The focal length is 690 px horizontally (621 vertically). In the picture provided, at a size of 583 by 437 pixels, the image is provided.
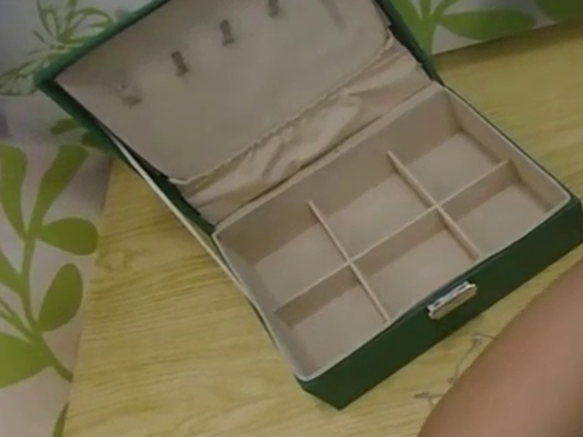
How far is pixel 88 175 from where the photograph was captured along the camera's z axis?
728mm

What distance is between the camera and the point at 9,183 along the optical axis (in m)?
0.632

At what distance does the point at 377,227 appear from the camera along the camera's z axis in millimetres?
560

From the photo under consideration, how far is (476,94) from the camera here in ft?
1.944

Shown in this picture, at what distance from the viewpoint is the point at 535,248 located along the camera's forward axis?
1.461 ft

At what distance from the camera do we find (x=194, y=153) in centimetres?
55.6

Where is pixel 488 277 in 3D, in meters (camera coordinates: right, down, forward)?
(0.129, 0.044, 0.444)

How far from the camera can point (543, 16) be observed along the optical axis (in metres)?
0.565

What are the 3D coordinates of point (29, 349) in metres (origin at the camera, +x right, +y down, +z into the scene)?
(-0.183, 0.108, 0.577)

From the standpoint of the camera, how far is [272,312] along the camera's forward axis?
54.2 centimetres

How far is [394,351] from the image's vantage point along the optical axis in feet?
1.519
